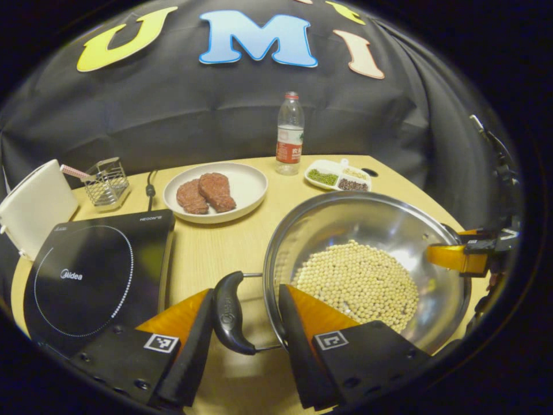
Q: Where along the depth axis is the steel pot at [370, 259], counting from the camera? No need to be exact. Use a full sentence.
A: From where the picture was taken, the steel pot at [370, 259] is about 23 cm away.
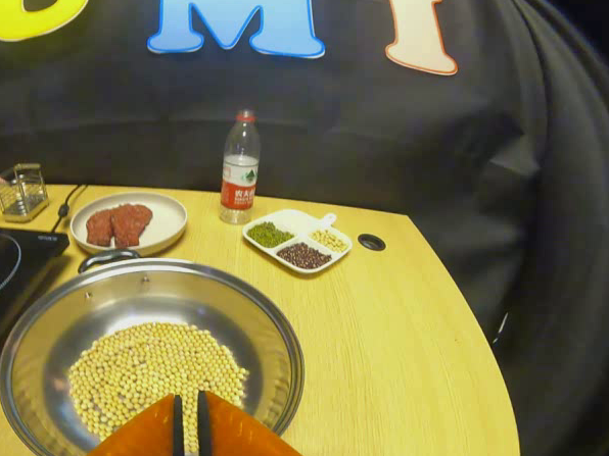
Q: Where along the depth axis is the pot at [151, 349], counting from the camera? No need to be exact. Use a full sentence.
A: From where the picture was taken, the pot at [151, 349] is about 29 cm away.
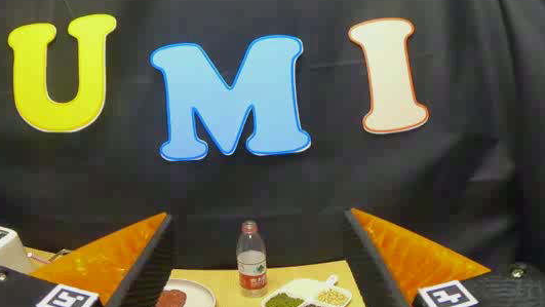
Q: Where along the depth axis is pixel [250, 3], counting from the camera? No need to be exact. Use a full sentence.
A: From where the picture was taken, pixel [250, 3] is about 67 cm away.
